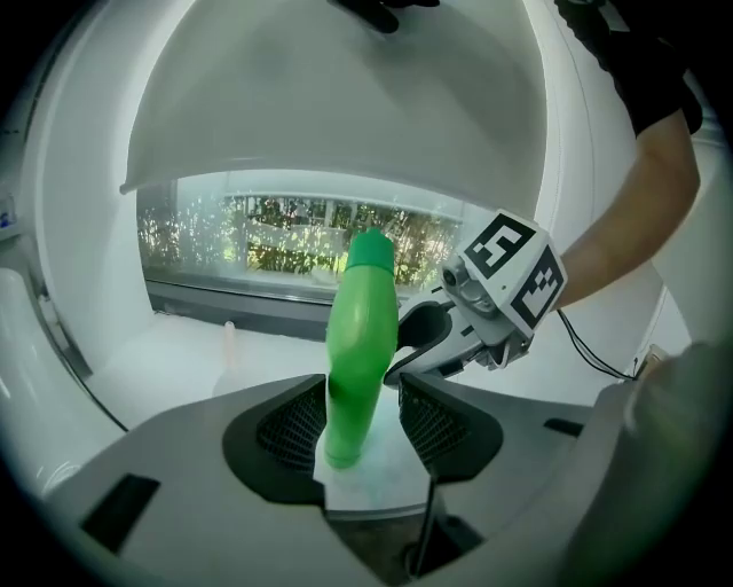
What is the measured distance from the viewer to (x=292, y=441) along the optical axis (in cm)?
6.1

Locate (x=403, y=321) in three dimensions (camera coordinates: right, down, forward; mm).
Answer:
(40, 33, 189)

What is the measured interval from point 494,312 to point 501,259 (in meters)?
0.043

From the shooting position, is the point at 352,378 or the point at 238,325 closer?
the point at 352,378

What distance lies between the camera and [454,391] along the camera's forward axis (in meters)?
0.066

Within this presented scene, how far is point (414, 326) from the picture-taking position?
19.1 centimetres

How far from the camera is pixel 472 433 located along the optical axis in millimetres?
43

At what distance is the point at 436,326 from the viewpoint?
0.179 m

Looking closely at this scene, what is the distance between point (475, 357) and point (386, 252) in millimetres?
119

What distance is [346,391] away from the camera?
91 millimetres

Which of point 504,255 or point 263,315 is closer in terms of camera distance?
point 504,255

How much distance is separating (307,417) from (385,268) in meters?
0.090

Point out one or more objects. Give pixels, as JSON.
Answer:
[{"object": "window", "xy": [299, 235]}]

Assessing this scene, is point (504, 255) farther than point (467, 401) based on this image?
Yes

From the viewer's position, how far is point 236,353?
10.87 inches

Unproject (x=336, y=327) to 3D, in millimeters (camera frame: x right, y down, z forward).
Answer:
(-17, 19, 91)

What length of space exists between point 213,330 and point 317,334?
244mm

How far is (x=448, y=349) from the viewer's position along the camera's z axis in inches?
5.26
